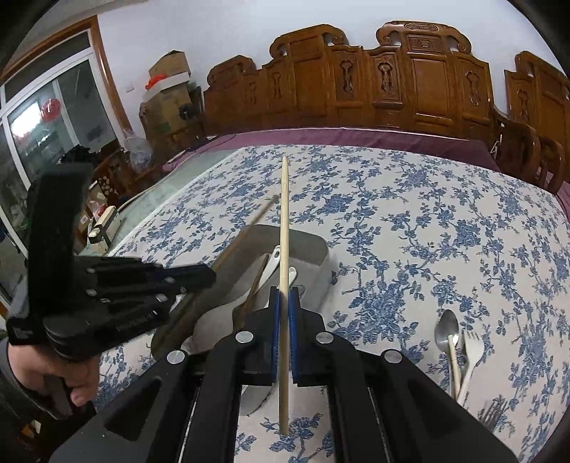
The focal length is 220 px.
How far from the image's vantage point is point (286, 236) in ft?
0.471

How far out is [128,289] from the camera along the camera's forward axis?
0.375ft

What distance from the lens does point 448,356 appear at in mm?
148

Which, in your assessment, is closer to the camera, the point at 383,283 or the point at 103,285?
the point at 103,285

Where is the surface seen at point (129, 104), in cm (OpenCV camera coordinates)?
(-151.0, -133.2, 143.7)

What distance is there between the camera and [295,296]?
0.367ft

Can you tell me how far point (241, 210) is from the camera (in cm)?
43.2

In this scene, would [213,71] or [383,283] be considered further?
[213,71]

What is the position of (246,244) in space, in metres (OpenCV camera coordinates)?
(-0.050, 0.005, 0.292)

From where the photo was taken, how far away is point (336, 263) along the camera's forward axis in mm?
278

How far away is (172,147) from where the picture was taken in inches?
60.46

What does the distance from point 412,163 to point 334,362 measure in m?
0.510

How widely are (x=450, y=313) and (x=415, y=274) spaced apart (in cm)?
7.2

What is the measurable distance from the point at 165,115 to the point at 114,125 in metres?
0.674

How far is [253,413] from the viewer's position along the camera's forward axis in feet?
0.531

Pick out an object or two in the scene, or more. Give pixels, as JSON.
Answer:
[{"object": "pale bamboo chopstick", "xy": [284, 221]}]

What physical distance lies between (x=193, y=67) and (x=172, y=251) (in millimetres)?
2070

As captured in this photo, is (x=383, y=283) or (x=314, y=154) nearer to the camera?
(x=383, y=283)
